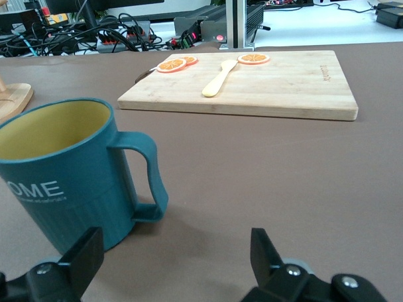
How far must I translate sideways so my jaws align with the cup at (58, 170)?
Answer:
left: 6.6 centimeters
